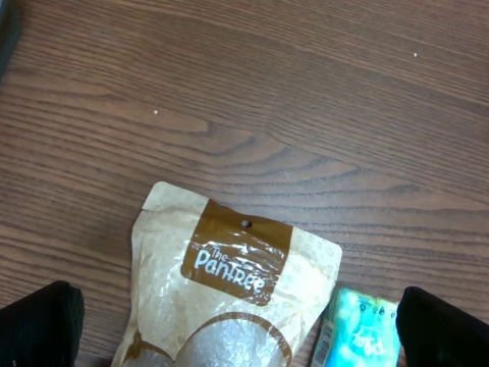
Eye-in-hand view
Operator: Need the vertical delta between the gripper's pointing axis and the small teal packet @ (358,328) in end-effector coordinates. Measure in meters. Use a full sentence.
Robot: For the arm to point straight at the small teal packet @ (358,328), its up/down shift in the gripper's own frame is 0.120m down.
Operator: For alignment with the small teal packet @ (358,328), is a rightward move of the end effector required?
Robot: Yes
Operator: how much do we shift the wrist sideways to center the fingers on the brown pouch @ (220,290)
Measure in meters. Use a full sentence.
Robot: I need to move sideways to line up with the brown pouch @ (220,290), and the move is 0.011m left.
